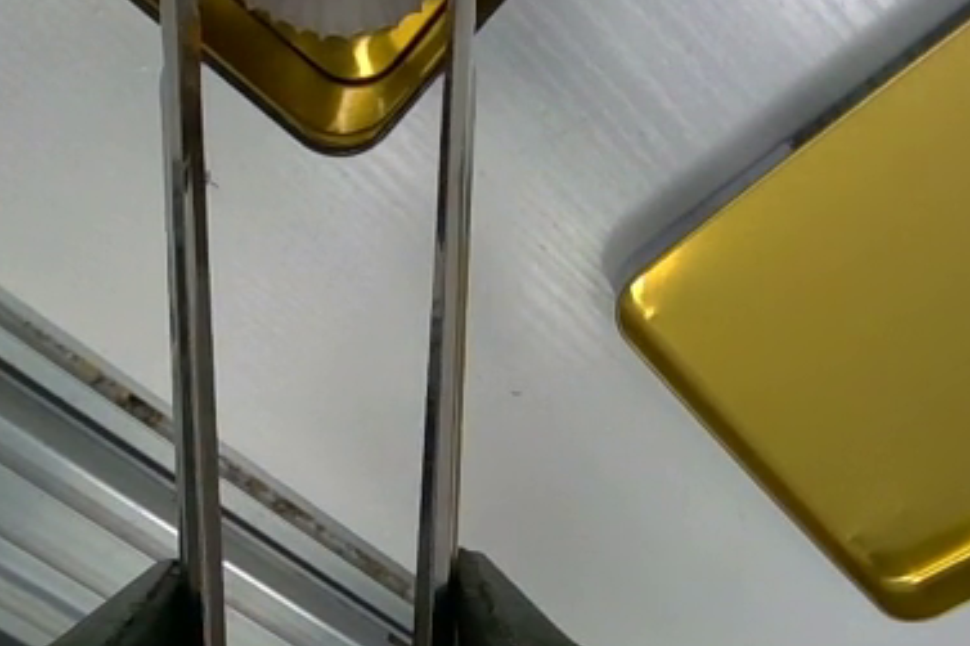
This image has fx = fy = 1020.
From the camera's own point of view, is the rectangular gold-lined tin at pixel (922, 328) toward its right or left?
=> right
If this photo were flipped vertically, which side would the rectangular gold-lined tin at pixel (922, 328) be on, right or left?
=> right
